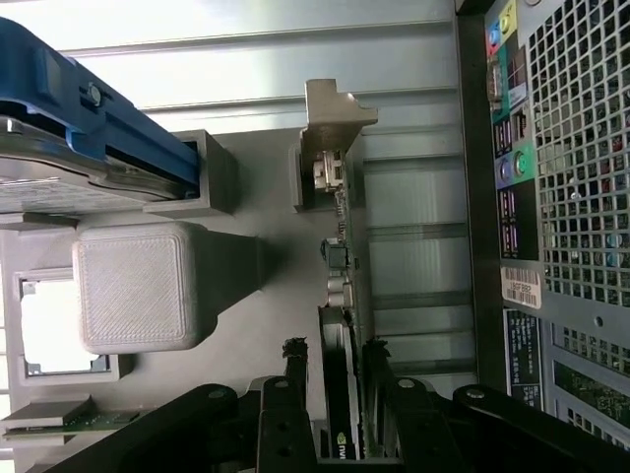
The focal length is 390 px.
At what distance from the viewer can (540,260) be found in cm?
17.0

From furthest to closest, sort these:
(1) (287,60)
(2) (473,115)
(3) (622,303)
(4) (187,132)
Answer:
1. (1) (287,60)
2. (2) (473,115)
3. (4) (187,132)
4. (3) (622,303)

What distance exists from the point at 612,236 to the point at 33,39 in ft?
0.55

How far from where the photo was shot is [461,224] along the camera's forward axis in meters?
0.22

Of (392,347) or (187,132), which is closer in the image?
(187,132)

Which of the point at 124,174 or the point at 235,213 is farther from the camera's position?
the point at 235,213

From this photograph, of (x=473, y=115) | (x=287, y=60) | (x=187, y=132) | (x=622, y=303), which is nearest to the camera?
(x=622, y=303)

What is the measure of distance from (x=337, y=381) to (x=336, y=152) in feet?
0.28

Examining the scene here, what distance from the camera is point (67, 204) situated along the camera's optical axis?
0.588 feet

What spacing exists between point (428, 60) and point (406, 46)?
0.02 meters

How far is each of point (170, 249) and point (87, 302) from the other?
2.2 cm

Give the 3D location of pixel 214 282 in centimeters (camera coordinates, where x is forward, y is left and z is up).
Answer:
(10.2, 2.6, -1.1)

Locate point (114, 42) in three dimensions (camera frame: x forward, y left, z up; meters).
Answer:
(0.236, 0.123, 0.122)

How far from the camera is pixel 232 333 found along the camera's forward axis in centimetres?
22.4

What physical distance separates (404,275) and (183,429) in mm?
165

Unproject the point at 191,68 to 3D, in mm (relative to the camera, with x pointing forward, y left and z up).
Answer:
(233, 74, 105)

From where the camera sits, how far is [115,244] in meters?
0.08

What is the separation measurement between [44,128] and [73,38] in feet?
0.65

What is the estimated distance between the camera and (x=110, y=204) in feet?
0.63

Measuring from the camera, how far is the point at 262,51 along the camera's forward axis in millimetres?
231

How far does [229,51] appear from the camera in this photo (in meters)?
0.23

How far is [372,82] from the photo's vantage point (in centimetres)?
22.7

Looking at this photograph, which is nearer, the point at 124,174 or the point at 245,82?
the point at 124,174
